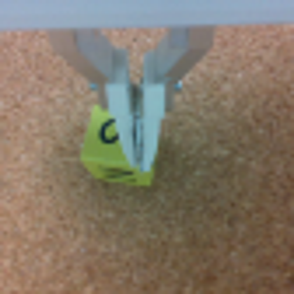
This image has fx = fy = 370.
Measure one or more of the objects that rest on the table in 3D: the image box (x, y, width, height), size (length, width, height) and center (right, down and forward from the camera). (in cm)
- yellow cube: [80, 105, 74, 81], [3.5, 2.7, 4.5], [-1.2, 0.4, 20.4] cm

